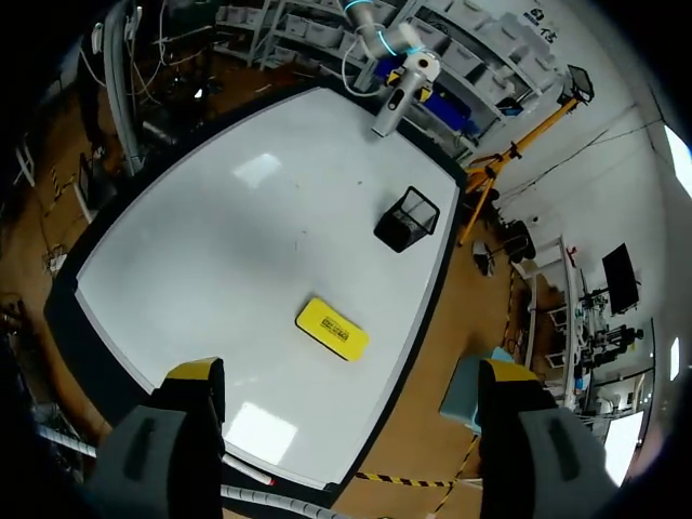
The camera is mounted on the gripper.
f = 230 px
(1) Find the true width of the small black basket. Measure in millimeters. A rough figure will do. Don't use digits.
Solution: seventy-five millimetres
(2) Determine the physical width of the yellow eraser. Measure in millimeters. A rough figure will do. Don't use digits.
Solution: fifty-one millimetres
